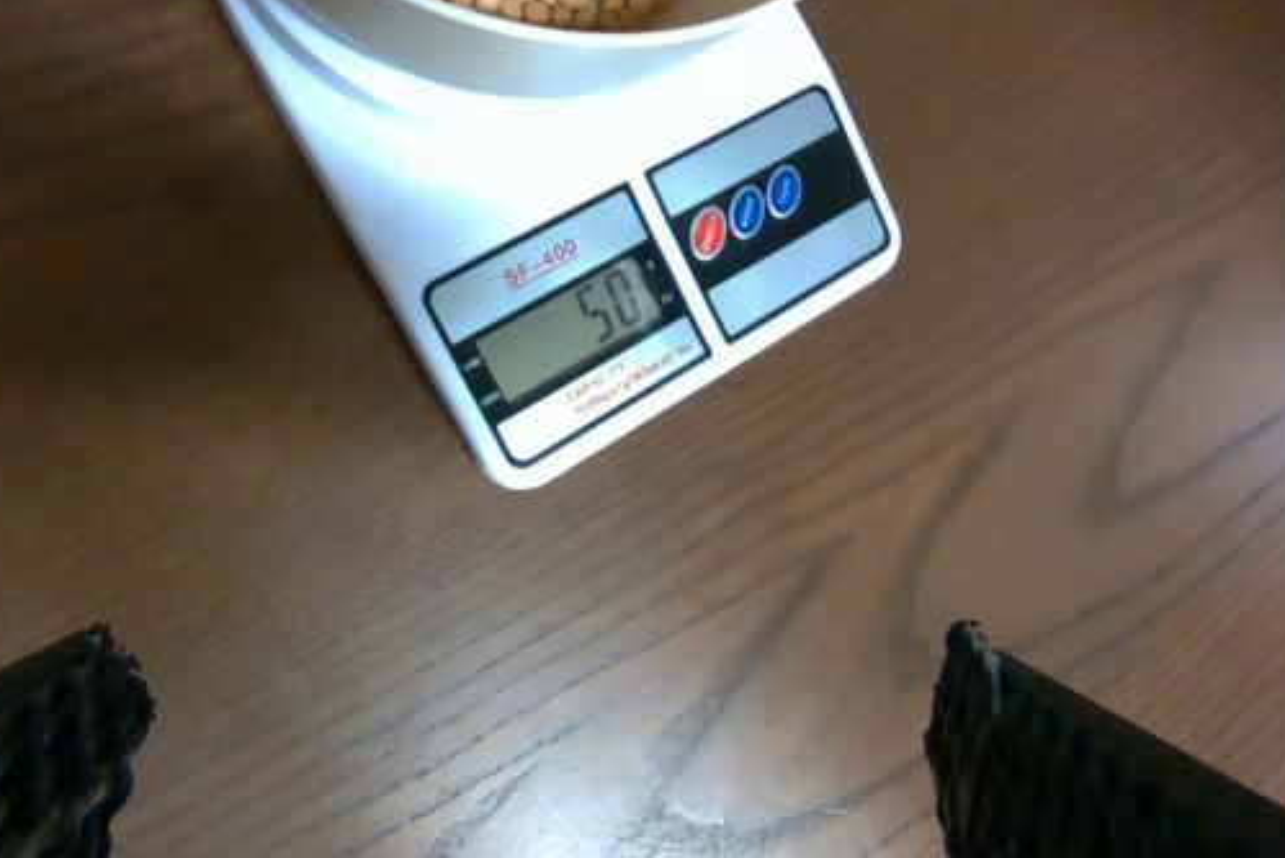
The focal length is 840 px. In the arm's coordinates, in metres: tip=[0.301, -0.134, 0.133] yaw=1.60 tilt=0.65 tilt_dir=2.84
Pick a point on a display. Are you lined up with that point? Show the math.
Display: at (603, 313)
Where the gripper would land, going straight down: (420, 592)
Gap right in the image ≈ 0.046 m
Gap up in the image ≈ 0.076 m
Image right, in the arm's axes = (cos(yaw), sin(yaw)) = (cos(1.60), sin(1.60)) = (-0.029, 1.000)
Image up, in the arm's axes = (-sin(yaw), cos(yaw)) = (-1.000, -0.029)
Move = gap right * image right + gap up * image up = 0.046 * (-0.029, 1.000) + 0.076 * (-1.000, -0.029) = (-0.077, 0.044) m
Target = tip + move = (0.301, -0.134) + (-0.077, 0.044) = (0.224, -0.090) m
Distance to move = sqrt((-0.077)^2 + 0.044^2) = 0.089 m
Lined up (within 0.02 m)? 0.089 >= 0.02, so no
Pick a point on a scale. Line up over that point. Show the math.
Scale: at (609, 235)
Where the gripper would land, going straight down: (420, 592)
Gap right in the image ≈ 0.047 m
Gap up in the image ≈ 0.097 m
Image right, in the arm's axes = (cos(yaw), sin(yaw)) = (cos(1.60), sin(1.60)) = (-0.029, 1.000)
Image up, in the arm's axes = (-sin(yaw), cos(yaw)) = (-1.000, -0.029)
Move = gap right * image right + gap up * image up = 0.047 * (-0.029, 1.000) + 0.097 * (-1.000, -0.029) = (-0.098, 0.044) m
Target = tip + move = (0.301, -0.134) + (-0.098, 0.044) = (0.203, -0.090) m
Distance to move = sqrt((-0.098)^2 + 0.044^2) = 0.107 m
Lined up before moving (within 0.02 m)? 0.107 >= 0.02, so no
